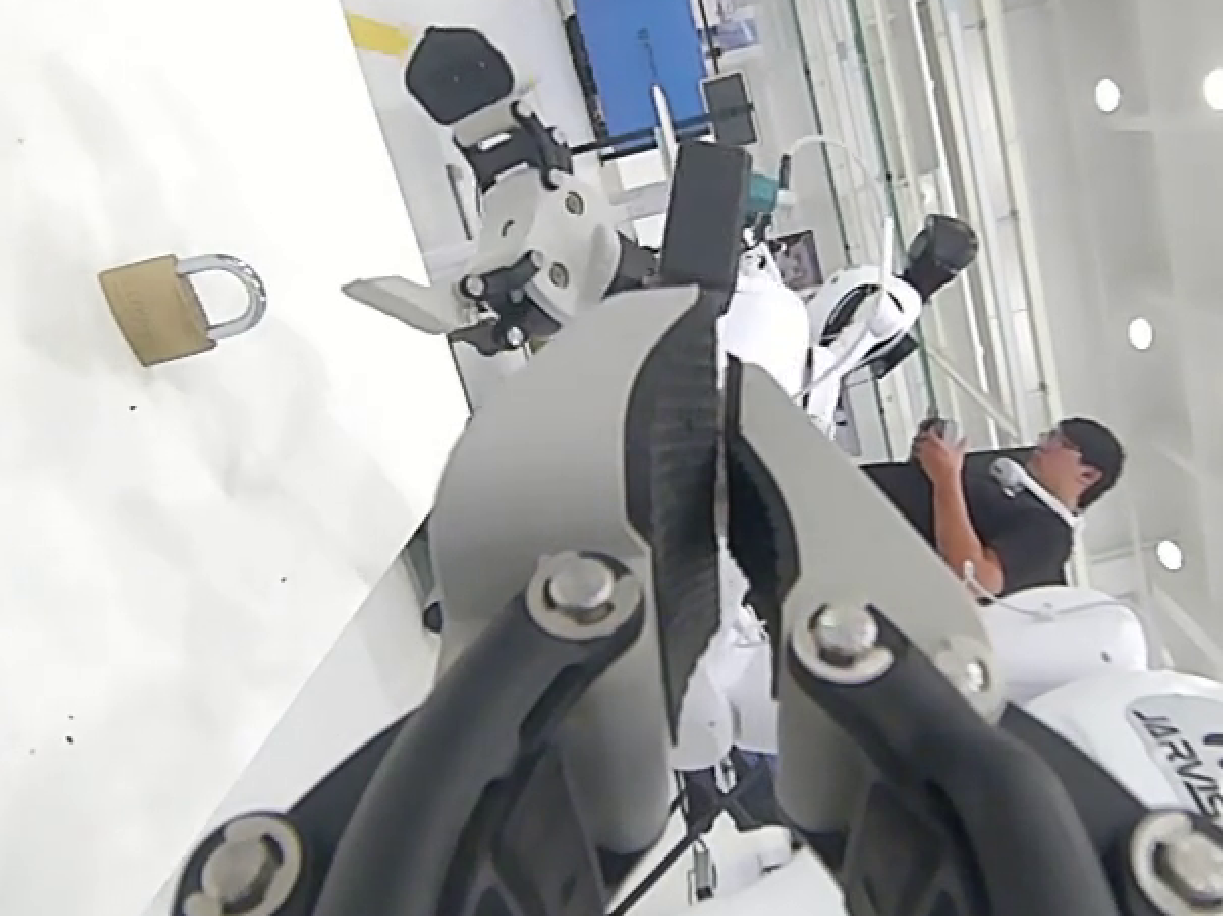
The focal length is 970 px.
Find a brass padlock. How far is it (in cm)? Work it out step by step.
Pixel: (150, 295)
Opposite edges: (175, 257), (199, 355)
Size in pixels = sqrt((199 - 175)**2 + (355 - 257)**2) = 101 px
Physical size ~ 4.4 cm
Distance from the camera = focal length * physical size / size in pixels = 970 * 4.4 / 101 = 42.3 cm
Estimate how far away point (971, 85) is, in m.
5.83
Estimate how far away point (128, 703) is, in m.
0.36
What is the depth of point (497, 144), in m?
0.44
